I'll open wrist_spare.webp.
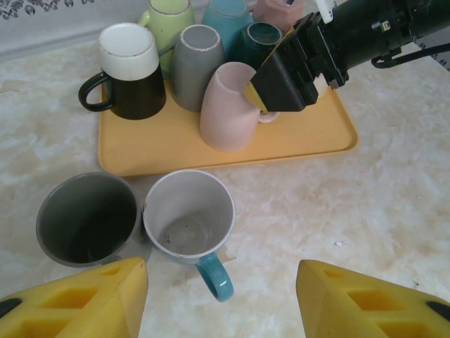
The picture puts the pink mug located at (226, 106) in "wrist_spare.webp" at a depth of 32.9 centimetres.
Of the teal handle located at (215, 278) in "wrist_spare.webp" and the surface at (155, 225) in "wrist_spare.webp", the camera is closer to the teal handle located at (215, 278) in "wrist_spare.webp".
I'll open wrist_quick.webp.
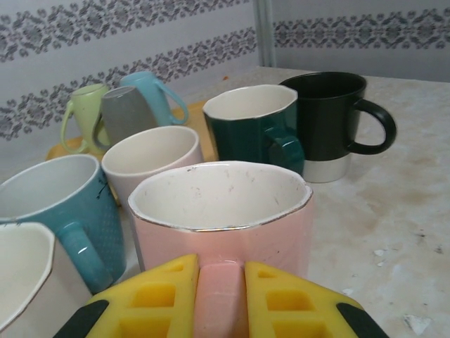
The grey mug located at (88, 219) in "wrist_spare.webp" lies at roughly 28.4 centimetres from the camera.
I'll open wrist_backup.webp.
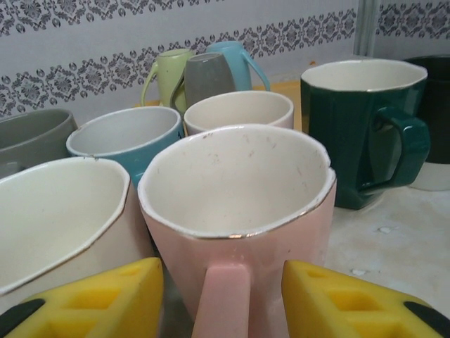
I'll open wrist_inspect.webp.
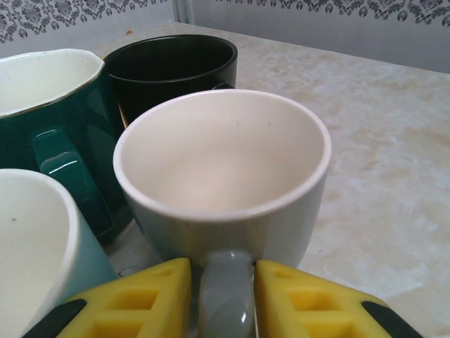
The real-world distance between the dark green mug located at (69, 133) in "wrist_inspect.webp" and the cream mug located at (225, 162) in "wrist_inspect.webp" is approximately 7.5 centimetres.
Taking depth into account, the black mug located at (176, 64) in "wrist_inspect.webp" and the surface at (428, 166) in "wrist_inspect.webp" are 22.5 centimetres apart.
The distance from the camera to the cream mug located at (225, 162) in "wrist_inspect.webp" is 14.4 centimetres.
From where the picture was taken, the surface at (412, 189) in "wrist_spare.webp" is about 40.3 centimetres away.
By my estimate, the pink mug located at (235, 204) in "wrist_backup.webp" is 16.6 centimetres from the camera.
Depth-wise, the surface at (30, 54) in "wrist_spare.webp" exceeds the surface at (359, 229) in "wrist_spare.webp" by 9.5 centimetres.
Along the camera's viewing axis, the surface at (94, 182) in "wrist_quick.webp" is 19.9 centimetres out.
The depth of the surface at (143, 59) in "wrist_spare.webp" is 33.5 centimetres.
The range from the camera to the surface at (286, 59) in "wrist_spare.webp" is 24.4 centimetres.
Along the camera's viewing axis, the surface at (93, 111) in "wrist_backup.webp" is 59.0 centimetres out.
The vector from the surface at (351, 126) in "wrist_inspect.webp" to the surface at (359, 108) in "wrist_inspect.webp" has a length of 3.9 centimetres.
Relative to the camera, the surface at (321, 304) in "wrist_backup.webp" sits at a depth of 6.3 centimetres.
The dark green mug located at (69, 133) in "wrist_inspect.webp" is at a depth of 12.6 centimetres.
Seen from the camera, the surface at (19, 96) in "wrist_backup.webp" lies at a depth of 52.9 centimetres.
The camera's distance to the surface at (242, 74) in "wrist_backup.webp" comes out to 45.0 centimetres.
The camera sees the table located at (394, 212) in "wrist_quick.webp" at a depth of 25.5 centimetres.
